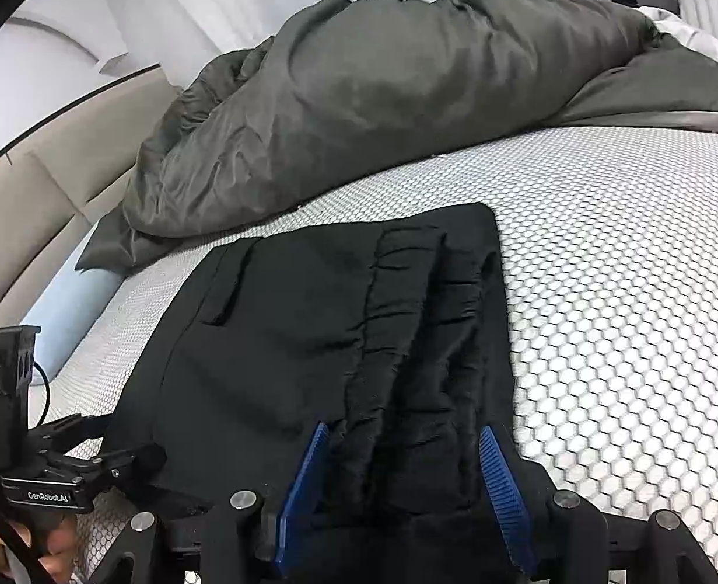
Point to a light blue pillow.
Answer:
(73, 313)

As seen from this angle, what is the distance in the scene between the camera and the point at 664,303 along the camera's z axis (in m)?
0.17

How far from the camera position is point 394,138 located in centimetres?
48.5

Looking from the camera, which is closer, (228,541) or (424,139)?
(228,541)

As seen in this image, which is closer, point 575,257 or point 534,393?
point 534,393

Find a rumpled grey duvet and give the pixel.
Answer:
(417, 92)

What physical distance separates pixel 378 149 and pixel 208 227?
36.8 centimetres

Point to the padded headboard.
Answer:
[8,220]

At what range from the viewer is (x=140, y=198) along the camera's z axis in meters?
0.72

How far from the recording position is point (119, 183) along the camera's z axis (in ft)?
4.15

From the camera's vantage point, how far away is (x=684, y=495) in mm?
95

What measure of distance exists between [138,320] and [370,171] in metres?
0.48

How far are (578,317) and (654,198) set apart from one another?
0.572ft

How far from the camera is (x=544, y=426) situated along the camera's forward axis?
0.534ft

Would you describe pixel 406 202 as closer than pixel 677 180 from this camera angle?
No

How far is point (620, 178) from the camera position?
0.28 metres

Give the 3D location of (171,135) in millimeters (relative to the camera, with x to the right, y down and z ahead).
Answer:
(-494, -416, 776)

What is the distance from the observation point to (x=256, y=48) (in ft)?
2.81

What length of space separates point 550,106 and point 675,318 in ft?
1.28

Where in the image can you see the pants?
[294,348]

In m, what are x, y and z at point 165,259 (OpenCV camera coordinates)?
(-0.453, -0.088, 0.751)
